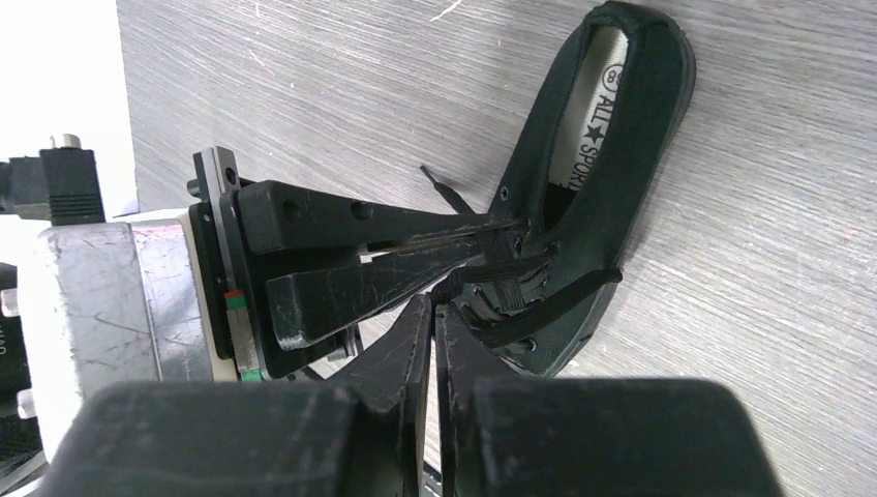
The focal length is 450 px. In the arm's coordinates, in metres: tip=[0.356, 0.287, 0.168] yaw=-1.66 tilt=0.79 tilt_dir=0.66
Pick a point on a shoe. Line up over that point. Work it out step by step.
Shoe: at (613, 98)
Going straight down, the gripper lands at: (542, 233)
Offset right in the image ≈ 0.026 m
Offset up in the image ≈ 0.064 m
Image right, in the arm's axes = (cos(yaw), sin(yaw)) = (cos(-1.66), sin(-1.66)) = (-0.089, -0.996)
Image up, in the arm's axes = (-sin(yaw), cos(yaw)) = (0.996, -0.089)
Move = offset right * image right + offset up * image up = 0.026 * (-0.089, -0.996) + 0.064 * (0.996, -0.089) = (0.061, -0.032) m
New position = tip + move = (0.356, 0.287) + (0.061, -0.032) = (0.417, 0.255) m
Distance to move = sqrt(0.061^2 + (-0.032)^2) = 0.069 m
Lined up before moving (within 0.02 m)? 0.069 >= 0.02, so no
